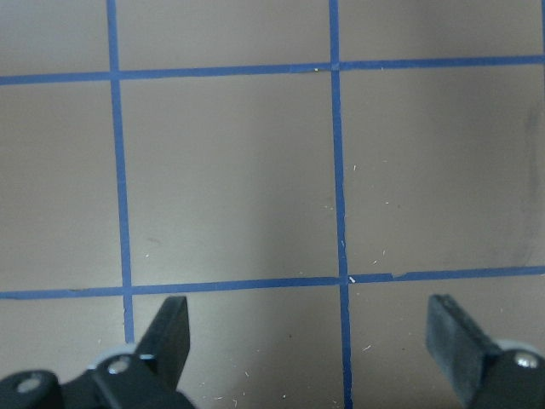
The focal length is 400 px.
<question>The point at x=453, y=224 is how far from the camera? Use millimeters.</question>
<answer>448 millimeters</answer>
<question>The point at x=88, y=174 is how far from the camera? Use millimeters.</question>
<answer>441 millimeters</answer>
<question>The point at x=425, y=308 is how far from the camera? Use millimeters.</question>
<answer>449 millimeters</answer>
